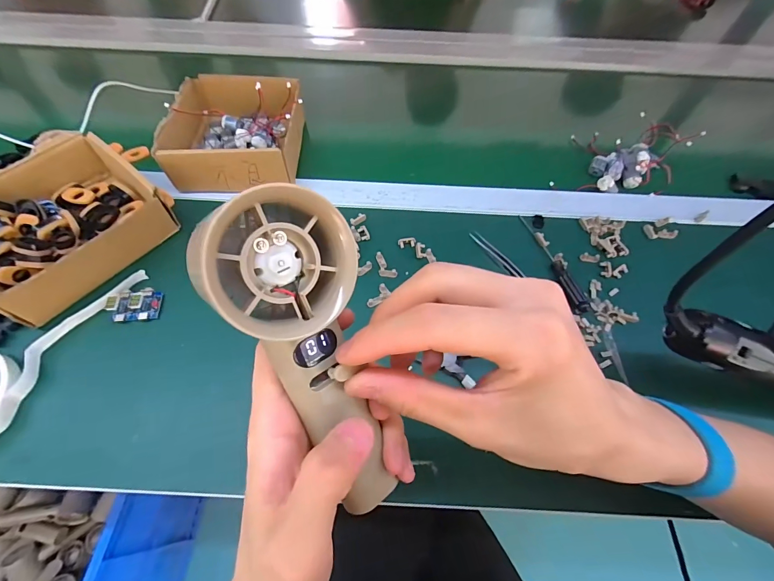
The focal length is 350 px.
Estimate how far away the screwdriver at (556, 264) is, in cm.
38.6
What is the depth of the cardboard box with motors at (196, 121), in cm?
43.9
